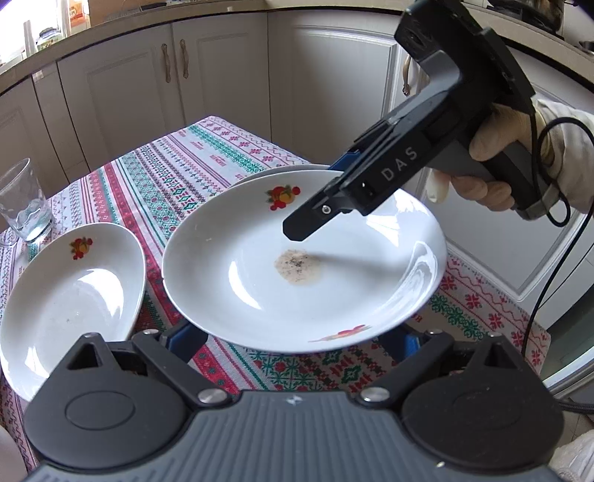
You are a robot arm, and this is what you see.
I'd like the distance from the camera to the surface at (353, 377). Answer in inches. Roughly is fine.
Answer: ~6 inches
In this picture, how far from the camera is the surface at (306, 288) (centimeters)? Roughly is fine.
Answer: ~17 centimeters
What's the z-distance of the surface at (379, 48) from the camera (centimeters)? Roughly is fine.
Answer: ~55 centimeters
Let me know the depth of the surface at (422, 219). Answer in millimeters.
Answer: ~161 millimeters
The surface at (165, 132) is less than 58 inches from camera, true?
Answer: yes
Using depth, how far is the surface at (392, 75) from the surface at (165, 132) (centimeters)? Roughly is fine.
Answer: ~74 centimeters
